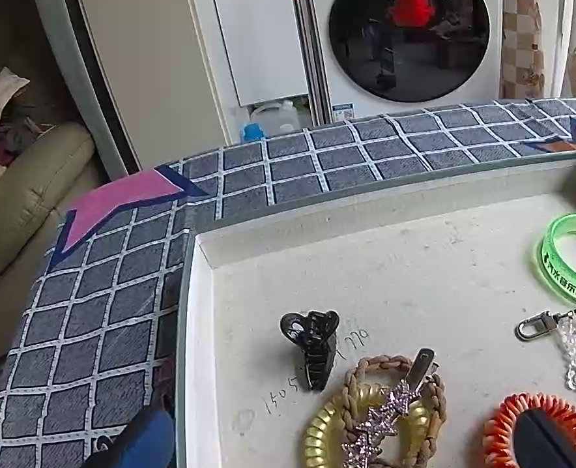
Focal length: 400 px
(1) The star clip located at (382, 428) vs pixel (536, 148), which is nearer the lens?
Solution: Closer: the star clip located at (382, 428)
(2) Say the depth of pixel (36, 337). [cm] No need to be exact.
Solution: 26 cm from the camera.
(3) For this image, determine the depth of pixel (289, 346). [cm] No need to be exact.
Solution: The camera is 20 cm from pixel (289, 346).
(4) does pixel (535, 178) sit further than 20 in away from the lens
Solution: No.
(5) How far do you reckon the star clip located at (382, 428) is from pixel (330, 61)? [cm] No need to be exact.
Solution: That's roughly 115 cm.
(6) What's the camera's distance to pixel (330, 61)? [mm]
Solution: Somewhere near 1126 mm.
